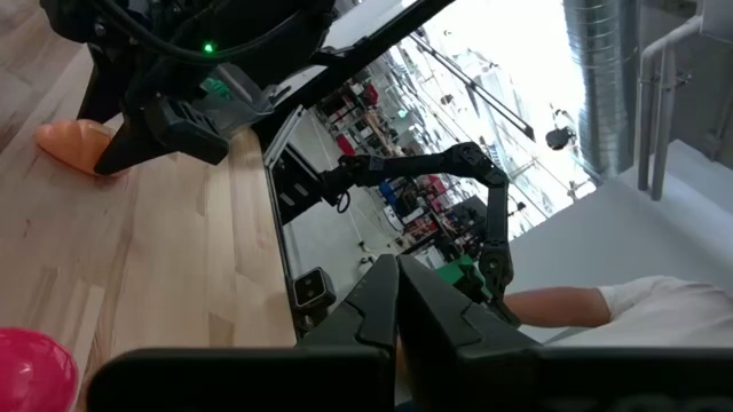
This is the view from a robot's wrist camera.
the point at column 535, row 24 further than 8m from cam
Yes or no?
Answer: no
6m: is the point at column 632, row 216 farther than that from the camera? Yes or no?
Answer: no
Which has more distance from the camera: the point at column 452, row 215 or the point at column 695, row 240?
Answer: Probably the point at column 452, row 215.
Tell me the distance from the viewpoint to the point at column 477, row 89. Report lengths in m.
Answer: Its depth is about 4.30m.
Could you estimate how far the point at column 439, row 185 is from the camera (m)?
Answer: Estimated at 4.07m.
camera to the point at column 611, row 172 distance pls
Report lengths in m.
Answer: It's about 3.44m away.
How far would I have to move to get from the point at column 477, row 89 to the point at column 439, row 185 in a straight line (m)?
Answer: 1.25m or so.
